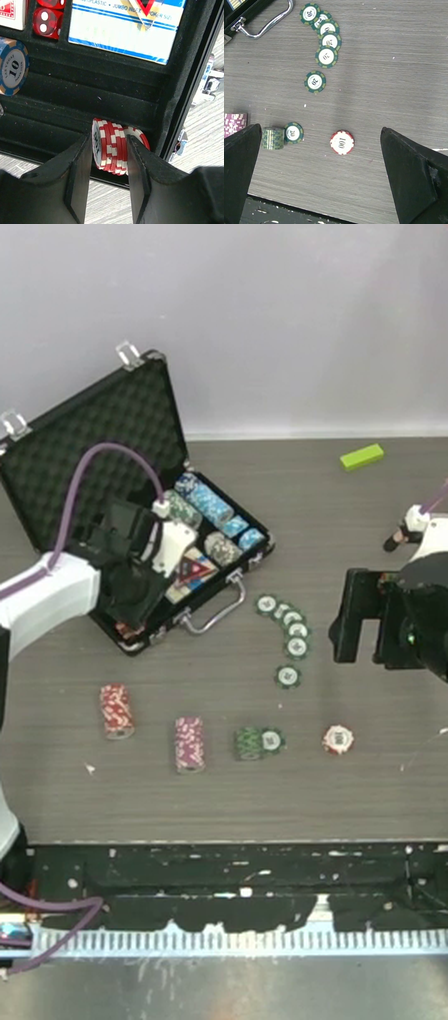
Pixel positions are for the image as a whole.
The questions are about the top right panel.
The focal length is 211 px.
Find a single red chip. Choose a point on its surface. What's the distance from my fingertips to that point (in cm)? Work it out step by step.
Where the fingertips would meet: pixel (318, 131), depth ≈ 14.9 cm
Single red chip: pixel (342, 142), depth ≈ 36.1 cm
Ahead = object depth - fingertip depth = 36.1 - 14.9 = 21.2 cm
Right of the fingertips ≈ 3.5 cm
Down from the fingertips ≈ 4.2 cm
Total distance = √(ahead² + right² + down²) = √(21.2² + 3.5² + 4.2²) = 21.9 cm
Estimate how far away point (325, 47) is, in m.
0.37
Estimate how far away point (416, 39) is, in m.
0.34
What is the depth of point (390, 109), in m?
0.35
